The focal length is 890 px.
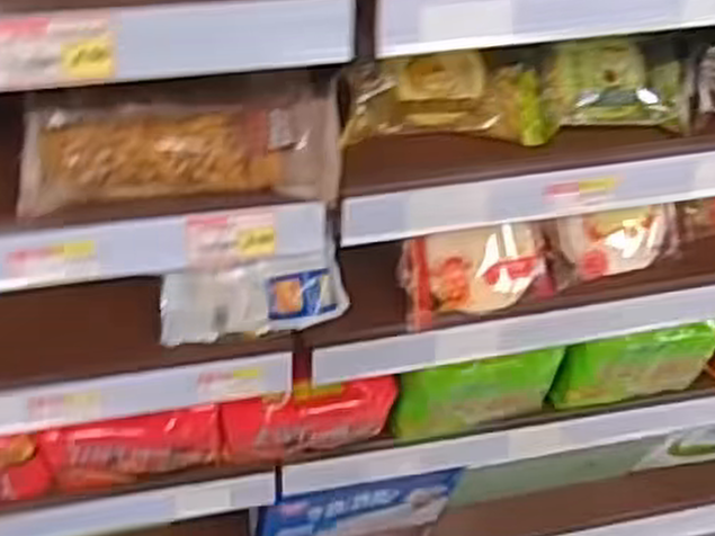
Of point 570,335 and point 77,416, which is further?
point 570,335

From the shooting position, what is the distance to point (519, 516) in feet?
4.681

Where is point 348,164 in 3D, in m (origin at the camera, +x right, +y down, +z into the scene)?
(-0.009, -0.084, 0.713)

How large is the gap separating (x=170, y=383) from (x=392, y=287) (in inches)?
9.28

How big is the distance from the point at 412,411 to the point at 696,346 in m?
0.346

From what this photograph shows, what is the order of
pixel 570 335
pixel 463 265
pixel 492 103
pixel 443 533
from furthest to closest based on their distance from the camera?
pixel 443 533 → pixel 570 335 → pixel 463 265 → pixel 492 103

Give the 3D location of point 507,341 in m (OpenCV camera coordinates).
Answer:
(0.149, 0.071, 0.946)

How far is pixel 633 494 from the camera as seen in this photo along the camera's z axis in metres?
1.470

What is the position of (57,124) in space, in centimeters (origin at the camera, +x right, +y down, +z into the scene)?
(-22.4, -10.7, 63.3)

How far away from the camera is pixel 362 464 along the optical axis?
113.1cm

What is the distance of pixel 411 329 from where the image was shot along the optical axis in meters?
0.893

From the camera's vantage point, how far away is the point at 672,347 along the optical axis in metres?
1.093

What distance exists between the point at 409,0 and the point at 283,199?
18.9 centimetres

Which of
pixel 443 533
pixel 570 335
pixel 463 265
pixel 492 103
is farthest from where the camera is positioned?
pixel 443 533

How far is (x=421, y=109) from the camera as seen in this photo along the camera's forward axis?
73.0 cm

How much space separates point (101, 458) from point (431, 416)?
1.243 feet

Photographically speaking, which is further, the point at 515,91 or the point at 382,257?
the point at 382,257

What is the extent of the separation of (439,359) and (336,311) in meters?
0.133

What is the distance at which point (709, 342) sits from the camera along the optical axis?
44.00 inches

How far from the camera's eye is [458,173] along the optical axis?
2.409 ft

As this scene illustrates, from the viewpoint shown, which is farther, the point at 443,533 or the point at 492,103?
the point at 443,533

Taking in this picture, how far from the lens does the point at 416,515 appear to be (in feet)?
4.368

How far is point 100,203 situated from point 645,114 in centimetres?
45.4
